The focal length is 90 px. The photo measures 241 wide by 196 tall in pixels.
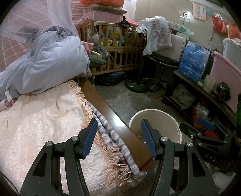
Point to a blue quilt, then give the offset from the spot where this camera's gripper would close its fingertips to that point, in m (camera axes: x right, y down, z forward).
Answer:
[45, 64], offset (-0.315, -0.176, 0.150)

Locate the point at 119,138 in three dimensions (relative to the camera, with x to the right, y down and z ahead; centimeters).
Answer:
(0.1, 10.6, 23.1)

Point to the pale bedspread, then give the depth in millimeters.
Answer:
(45, 128), 236 millimeters

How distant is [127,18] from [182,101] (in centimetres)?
189.8

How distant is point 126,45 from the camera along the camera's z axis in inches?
40.82

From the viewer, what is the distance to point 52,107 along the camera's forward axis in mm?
306

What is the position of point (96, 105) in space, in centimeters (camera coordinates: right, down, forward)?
(-8.8, 2.7, 34.1)

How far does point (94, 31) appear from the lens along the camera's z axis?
74.5cm

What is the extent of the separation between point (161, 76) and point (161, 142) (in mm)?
1467

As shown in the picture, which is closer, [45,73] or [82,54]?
[45,73]

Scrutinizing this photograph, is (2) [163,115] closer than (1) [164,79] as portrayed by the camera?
Yes

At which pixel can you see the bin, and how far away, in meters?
(173, 120), 0.412 meters

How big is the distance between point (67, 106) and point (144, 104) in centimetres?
88.4

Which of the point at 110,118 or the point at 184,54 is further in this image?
the point at 184,54

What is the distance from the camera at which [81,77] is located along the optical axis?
49.7 centimetres

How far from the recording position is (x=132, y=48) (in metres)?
1.108

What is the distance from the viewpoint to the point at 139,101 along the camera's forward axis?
108.2cm

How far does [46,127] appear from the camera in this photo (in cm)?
23.8

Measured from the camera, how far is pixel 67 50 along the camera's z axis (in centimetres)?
33.2

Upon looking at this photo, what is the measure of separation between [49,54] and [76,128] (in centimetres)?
34.6

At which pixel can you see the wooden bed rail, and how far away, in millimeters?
(105,105), 348 millimeters
